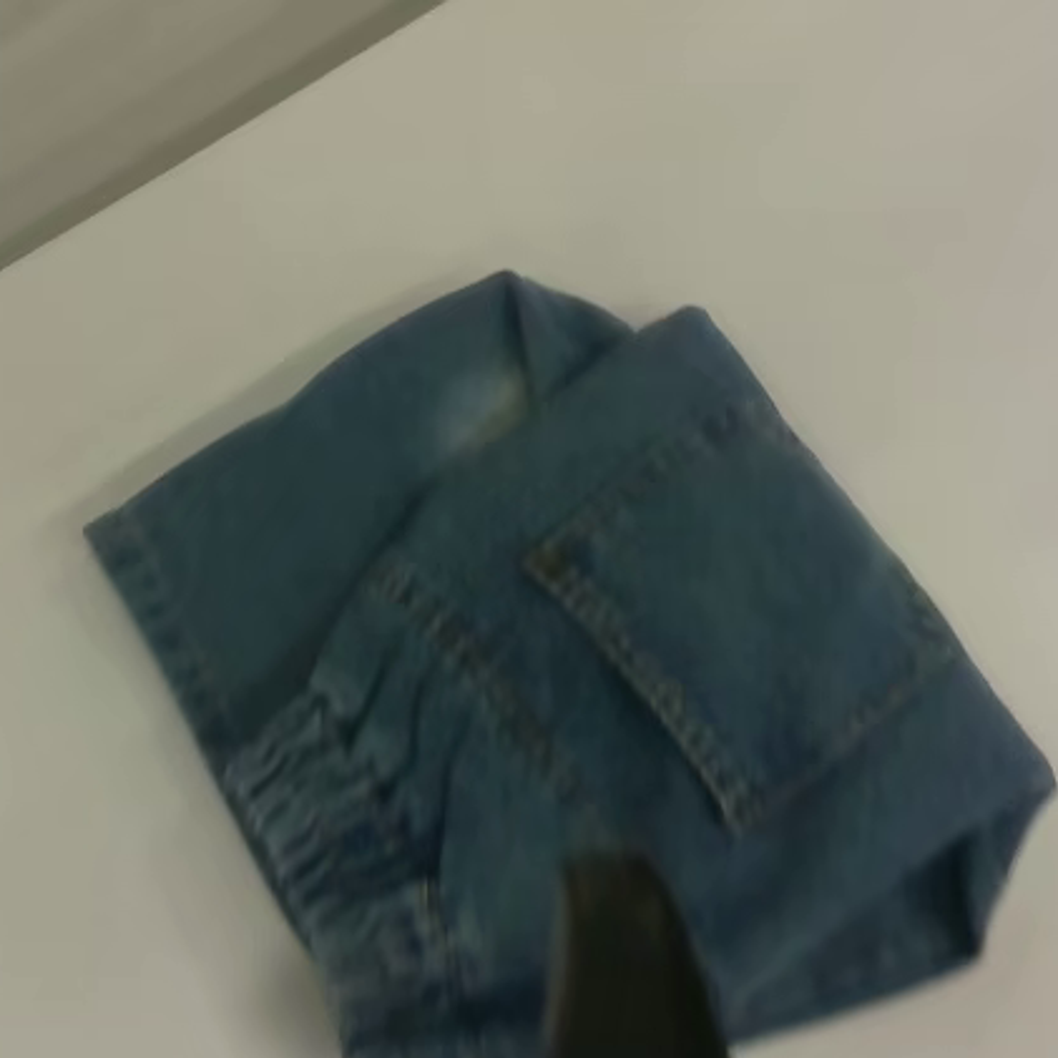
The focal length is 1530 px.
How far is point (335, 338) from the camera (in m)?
0.606
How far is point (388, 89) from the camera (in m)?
0.635
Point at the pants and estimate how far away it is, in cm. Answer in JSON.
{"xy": [601, 654], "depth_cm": 52.2}
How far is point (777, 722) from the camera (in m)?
0.515
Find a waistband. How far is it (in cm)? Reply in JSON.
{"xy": [350, 855], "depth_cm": 49.4}
